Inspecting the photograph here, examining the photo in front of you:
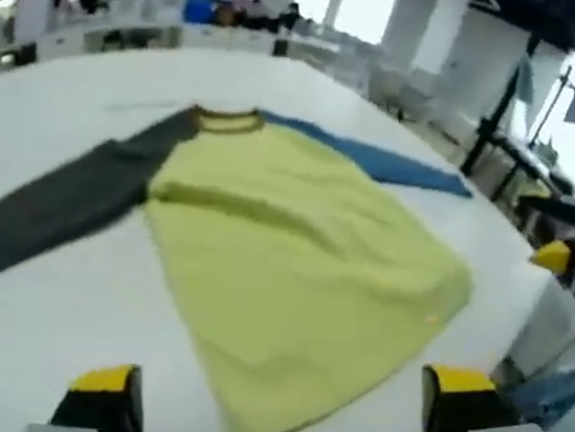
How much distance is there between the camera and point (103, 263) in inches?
7.78

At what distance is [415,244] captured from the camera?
318mm

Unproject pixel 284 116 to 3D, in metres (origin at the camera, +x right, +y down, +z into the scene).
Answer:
(-0.004, -0.179, 0.504)

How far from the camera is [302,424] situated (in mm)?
147

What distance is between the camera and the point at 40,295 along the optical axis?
15.5 cm

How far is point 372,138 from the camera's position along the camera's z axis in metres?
0.580

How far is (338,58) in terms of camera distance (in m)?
2.056

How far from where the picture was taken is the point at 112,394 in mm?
72

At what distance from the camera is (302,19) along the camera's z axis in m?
3.829

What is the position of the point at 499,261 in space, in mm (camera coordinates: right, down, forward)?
(344, 64, 376)

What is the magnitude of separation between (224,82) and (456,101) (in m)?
4.683

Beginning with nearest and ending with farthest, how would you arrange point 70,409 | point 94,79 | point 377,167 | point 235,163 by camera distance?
point 70,409
point 235,163
point 377,167
point 94,79

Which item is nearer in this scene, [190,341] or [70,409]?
[70,409]

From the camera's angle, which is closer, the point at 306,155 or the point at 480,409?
the point at 480,409

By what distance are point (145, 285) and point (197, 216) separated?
86 millimetres

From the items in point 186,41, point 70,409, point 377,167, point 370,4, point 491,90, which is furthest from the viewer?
point 370,4

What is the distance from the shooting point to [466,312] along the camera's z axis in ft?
0.874

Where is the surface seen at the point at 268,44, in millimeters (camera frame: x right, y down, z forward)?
(-152, -1495, 2206)

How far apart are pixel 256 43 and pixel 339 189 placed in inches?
91.14

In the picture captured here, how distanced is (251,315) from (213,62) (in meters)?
0.826

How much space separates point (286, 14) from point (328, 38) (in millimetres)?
789

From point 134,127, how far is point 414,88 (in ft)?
11.699

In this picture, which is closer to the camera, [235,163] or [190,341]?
[190,341]
